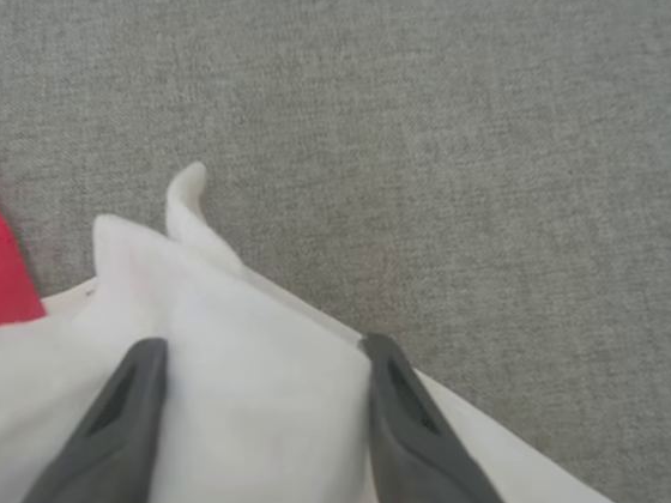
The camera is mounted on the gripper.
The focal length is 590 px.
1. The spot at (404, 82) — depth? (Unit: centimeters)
approx. 14.9 cm
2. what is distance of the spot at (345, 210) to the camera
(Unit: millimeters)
approx. 138 mm
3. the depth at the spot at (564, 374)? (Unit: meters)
approx. 0.128 m
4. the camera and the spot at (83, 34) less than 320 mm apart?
yes
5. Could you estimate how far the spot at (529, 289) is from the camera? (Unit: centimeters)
approx. 13.3 cm
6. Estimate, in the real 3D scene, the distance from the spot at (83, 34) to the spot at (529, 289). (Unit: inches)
approx. 5.0 in
